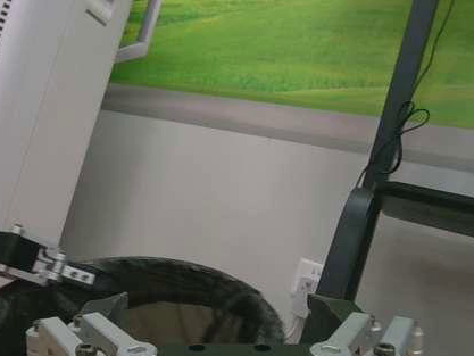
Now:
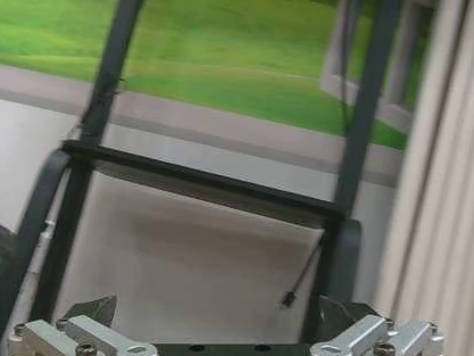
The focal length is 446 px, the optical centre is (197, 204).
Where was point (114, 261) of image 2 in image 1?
[392, 311]
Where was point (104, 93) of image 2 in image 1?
[400, 127]
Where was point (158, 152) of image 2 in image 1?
[446, 189]
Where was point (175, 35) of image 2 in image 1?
[463, 54]
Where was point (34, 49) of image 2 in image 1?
[295, 84]
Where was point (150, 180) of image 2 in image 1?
[467, 225]
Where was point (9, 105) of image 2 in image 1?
[270, 142]
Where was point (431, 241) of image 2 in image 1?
out of view
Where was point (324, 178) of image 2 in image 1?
out of view
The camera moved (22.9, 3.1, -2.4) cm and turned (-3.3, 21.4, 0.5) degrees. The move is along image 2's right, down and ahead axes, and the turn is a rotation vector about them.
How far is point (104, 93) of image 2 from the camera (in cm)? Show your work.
Match in image 1: (400, 127)
Lens distortion: small
Without the rotation = (400, 127) rotated by (3.3, -21.4, -0.5) degrees = (221, 107)
Shift in x = 221 − 104 = 117 px
Pixels from centre = 221 − 197 = 24 px
Depth = (focal length × move right − pixels from centre × move ahead) / shift = (446 × 22.9 − 24 × (-2.4)) / 117 = (10213.4 − (-57.6)) / 117 = 10271 / 117 = 87.8 cm
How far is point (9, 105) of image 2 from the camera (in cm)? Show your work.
Match in image 1: (270, 142)
Lens distortion: small
Without the rotation = (270, 142) rotated by (3.3, -21.4, -0.5) degrees = (101, 115)
Shift in x = 101 − 9 = 92 px
Pixels from centre = 101 − 197 = -96 px
Depth = (focal length × move right − pixels from centre × move ahead) / shift = (446 × 22.9 − (-96) × (-2.4)) / 92 = (10213.4 − 230.4) / 92 = 9983 / 92 = 108.5 cm
